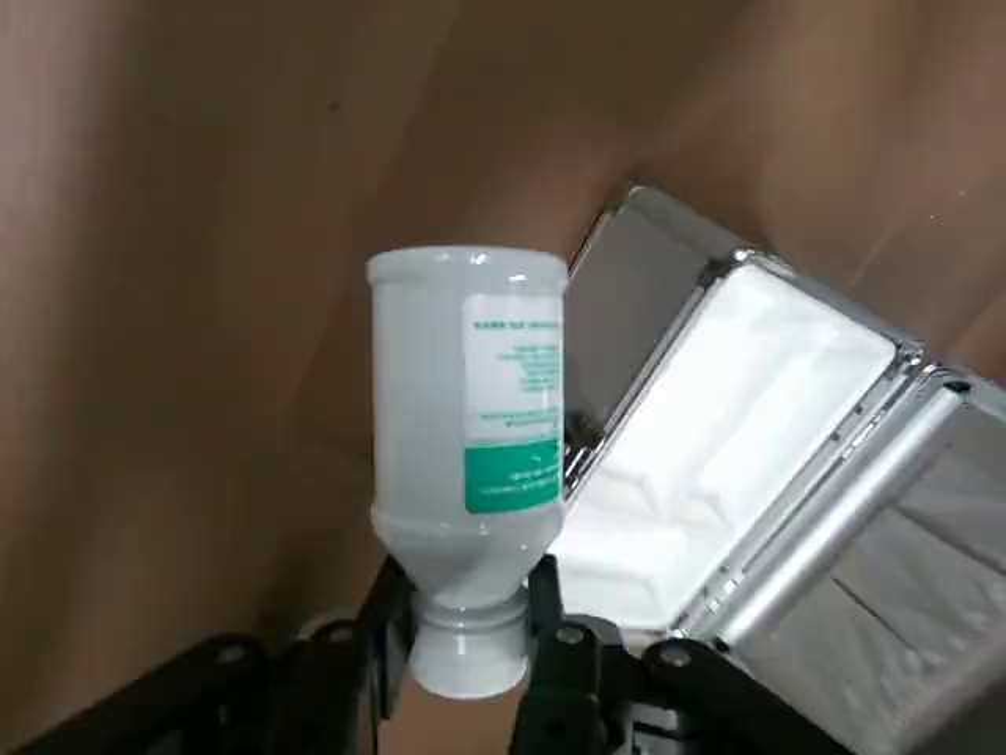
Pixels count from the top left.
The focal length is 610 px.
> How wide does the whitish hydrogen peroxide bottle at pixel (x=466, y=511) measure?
4.0 centimetres
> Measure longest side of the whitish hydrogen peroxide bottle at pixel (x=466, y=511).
9.6 centimetres
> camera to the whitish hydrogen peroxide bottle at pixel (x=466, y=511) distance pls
12.2 centimetres
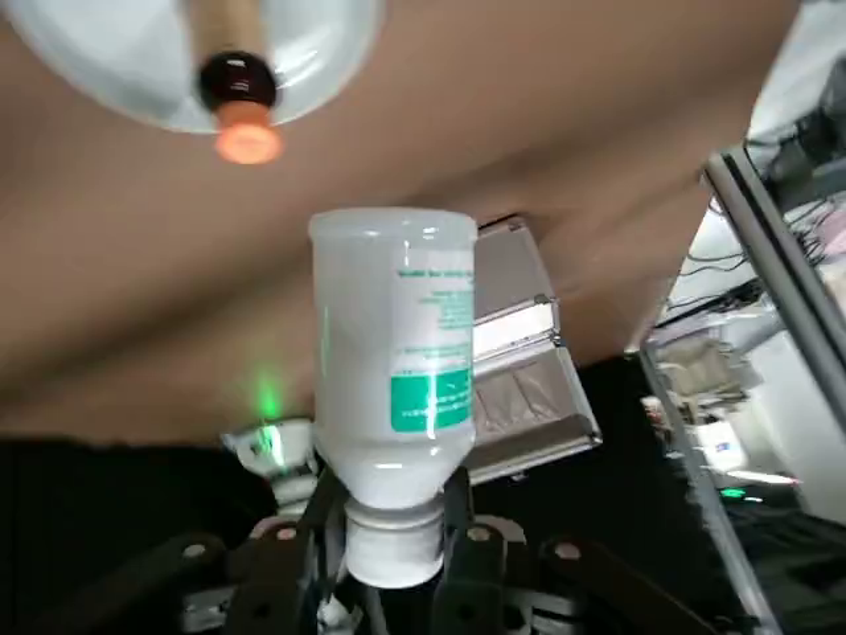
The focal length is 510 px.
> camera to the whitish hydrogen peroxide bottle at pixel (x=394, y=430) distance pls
12.2 centimetres
